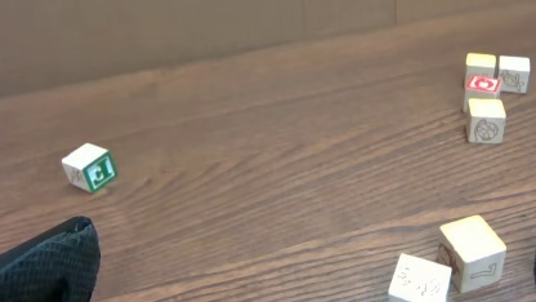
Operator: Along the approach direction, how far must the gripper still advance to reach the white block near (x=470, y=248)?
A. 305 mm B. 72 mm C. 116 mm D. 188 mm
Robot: C
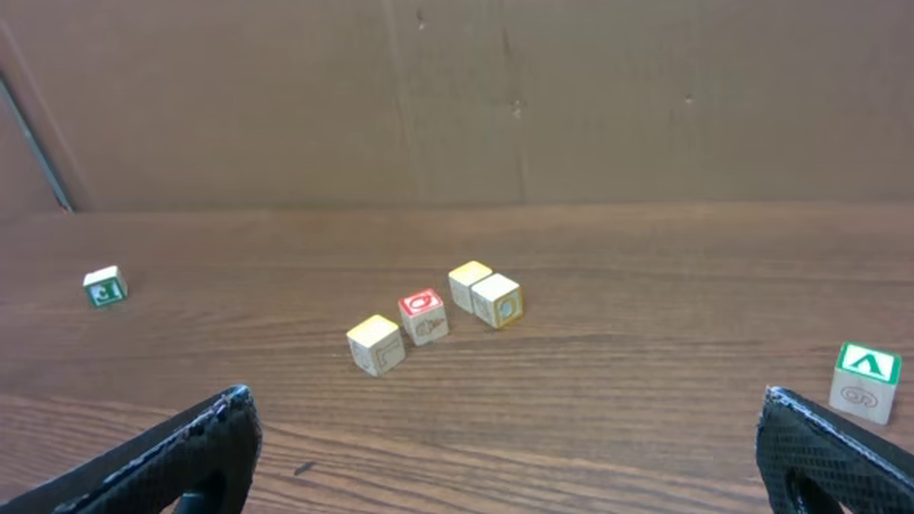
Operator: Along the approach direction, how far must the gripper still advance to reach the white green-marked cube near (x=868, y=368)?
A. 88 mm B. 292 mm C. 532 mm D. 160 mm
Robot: D
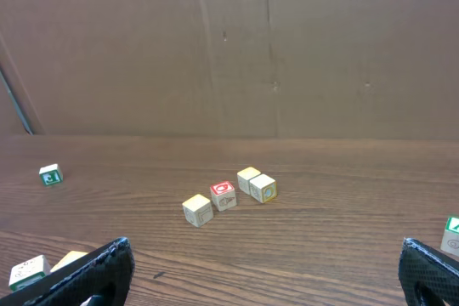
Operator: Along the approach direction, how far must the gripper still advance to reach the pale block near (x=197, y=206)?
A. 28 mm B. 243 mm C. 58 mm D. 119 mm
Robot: B
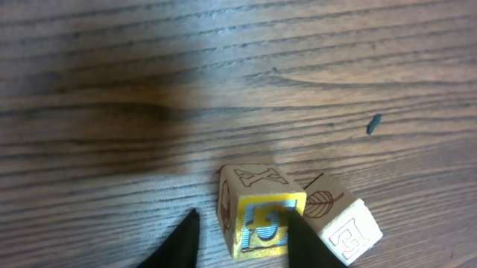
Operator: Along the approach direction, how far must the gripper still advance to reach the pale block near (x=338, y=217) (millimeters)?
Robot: 12 mm
